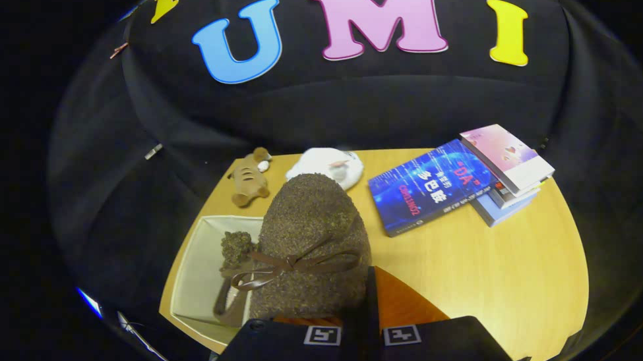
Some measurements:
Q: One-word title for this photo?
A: Tabletop
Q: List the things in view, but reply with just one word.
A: Assorted
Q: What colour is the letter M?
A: Pink
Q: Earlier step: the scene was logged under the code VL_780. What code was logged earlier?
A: The scene was logged under the code VL_780.
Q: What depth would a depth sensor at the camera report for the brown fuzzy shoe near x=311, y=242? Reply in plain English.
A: Estimated at 0.124 metres.
